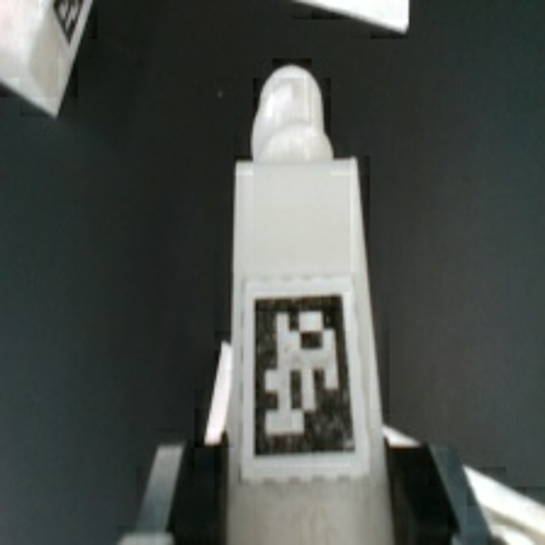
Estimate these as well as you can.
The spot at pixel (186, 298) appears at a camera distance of 19.1 cm.
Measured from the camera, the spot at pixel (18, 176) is 19.0 cm away.
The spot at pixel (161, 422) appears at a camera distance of 18.2 cm.
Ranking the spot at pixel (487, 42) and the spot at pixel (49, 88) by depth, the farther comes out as the spot at pixel (487, 42).
